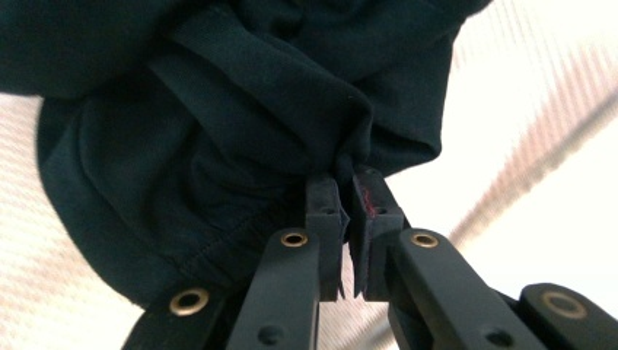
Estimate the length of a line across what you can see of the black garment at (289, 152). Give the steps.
Actual span ≈ 14.1 cm
Edge pixels: (38, 152), (437, 152)
Span in the image = 437 − 38 = 399 px
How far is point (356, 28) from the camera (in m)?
0.098
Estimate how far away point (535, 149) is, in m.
0.143
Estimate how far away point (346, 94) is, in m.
0.091
